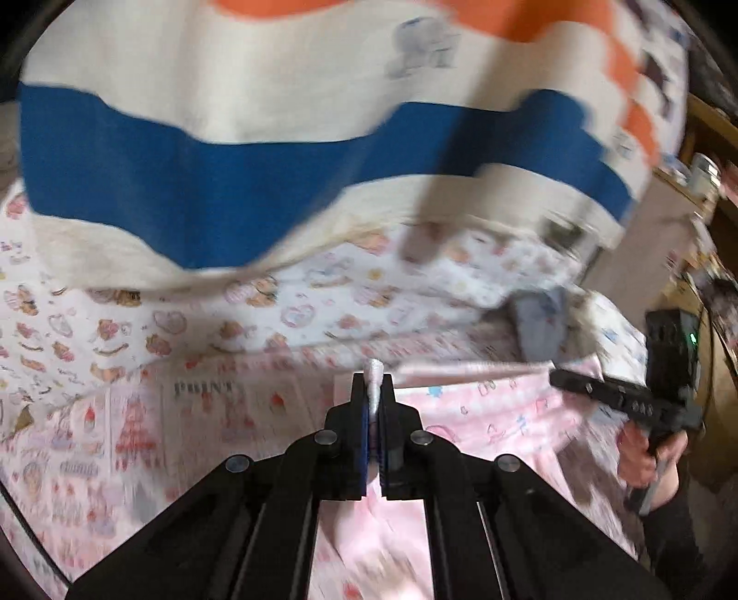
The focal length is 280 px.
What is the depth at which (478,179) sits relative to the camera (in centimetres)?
18.3

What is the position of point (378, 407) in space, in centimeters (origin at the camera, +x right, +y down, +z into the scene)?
(0.4, 3.8, 10.5)

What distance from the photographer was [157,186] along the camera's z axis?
7.9 cm

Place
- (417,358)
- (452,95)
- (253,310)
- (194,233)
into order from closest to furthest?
1. (194,233)
2. (452,95)
3. (253,310)
4. (417,358)

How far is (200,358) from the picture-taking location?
0.219 m

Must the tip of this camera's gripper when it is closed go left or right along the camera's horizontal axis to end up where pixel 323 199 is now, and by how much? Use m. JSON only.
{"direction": "left", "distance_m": 0.024}

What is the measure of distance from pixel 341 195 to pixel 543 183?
0.458 ft

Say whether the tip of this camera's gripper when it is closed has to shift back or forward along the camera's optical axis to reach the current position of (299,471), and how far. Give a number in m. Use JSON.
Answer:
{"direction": "back", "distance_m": 0.063}

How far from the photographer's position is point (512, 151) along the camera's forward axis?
150 mm

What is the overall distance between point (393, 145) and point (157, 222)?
0.159 meters

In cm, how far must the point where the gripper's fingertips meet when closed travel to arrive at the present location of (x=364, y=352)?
16.6

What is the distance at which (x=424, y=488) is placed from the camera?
69mm

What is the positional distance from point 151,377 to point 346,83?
24.6 cm

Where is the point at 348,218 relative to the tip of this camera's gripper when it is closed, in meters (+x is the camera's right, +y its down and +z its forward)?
(-0.014, -0.100, 0.069)

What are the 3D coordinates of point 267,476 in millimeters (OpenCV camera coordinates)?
(-30, 50, 70)

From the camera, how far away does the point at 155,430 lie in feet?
0.503

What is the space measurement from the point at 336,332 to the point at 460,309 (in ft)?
0.636

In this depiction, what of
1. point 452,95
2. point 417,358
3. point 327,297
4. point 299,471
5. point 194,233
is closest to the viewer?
point 299,471

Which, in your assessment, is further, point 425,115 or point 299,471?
point 425,115

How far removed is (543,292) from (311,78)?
401 millimetres

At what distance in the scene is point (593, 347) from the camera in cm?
26.9

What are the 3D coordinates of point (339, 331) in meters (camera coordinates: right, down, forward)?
(-0.032, 0.027, 0.324)

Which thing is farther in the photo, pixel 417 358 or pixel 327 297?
pixel 417 358

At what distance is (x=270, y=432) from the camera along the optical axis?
0.639ft

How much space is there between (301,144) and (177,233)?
6.4 centimetres

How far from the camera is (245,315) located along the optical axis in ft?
0.807

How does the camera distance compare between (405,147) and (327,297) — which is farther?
(327,297)
